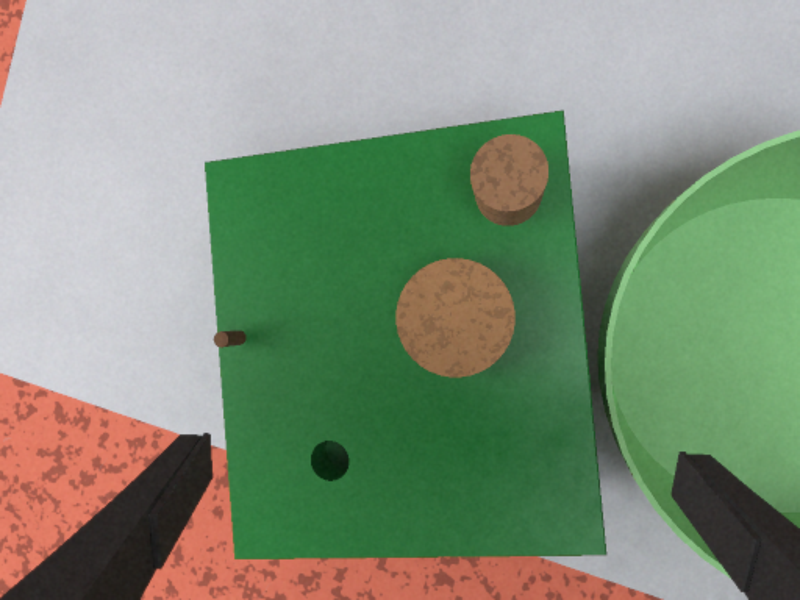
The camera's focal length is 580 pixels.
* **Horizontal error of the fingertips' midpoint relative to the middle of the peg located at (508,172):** 6.7 cm
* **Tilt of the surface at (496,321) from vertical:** 90°
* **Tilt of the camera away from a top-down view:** 11°
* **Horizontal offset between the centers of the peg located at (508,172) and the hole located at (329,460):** 9.6 cm
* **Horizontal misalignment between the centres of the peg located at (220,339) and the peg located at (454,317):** 6.9 cm
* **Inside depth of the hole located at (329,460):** 1.5 cm
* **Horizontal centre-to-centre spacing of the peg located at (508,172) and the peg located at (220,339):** 9.3 cm
